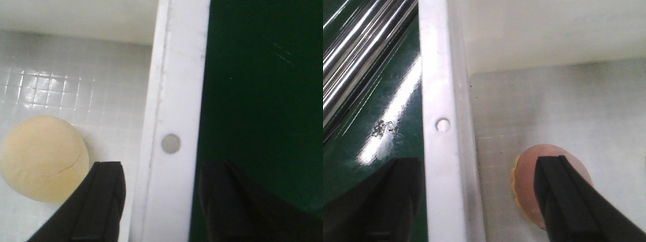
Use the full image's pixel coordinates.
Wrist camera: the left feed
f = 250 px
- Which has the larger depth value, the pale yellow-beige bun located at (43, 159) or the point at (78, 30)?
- The point at (78, 30)
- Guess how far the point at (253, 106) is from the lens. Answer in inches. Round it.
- 12 inches
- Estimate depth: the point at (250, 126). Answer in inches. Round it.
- 12 inches
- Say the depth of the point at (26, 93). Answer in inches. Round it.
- 12 inches
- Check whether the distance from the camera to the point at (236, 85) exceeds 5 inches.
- Yes
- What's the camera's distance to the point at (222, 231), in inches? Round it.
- 3 inches
